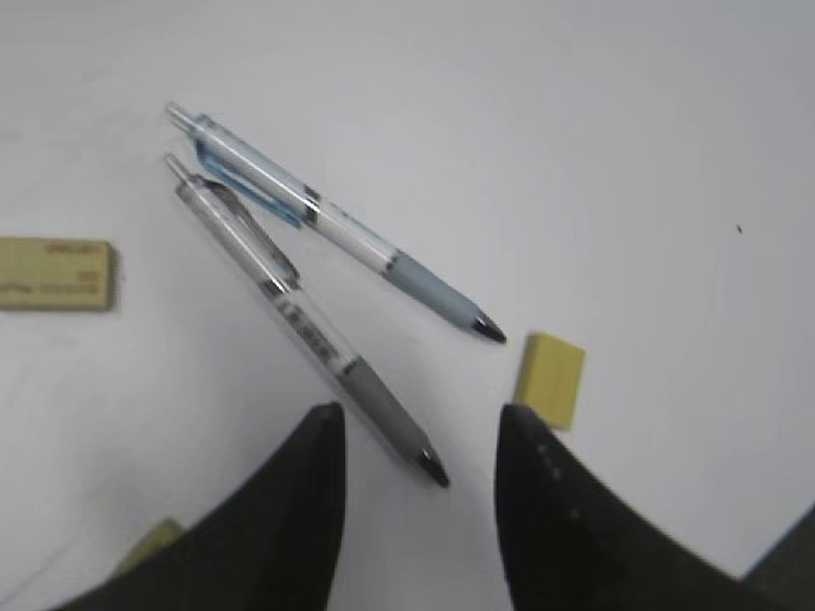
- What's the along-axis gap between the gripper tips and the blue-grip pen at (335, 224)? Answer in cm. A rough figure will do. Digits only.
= 12
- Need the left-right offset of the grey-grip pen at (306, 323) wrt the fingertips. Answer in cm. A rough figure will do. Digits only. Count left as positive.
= 4
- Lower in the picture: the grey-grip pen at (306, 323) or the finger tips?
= the finger tips
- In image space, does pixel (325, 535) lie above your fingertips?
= no
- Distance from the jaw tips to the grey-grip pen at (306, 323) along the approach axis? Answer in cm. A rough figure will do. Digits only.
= 10
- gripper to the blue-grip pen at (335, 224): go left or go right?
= left
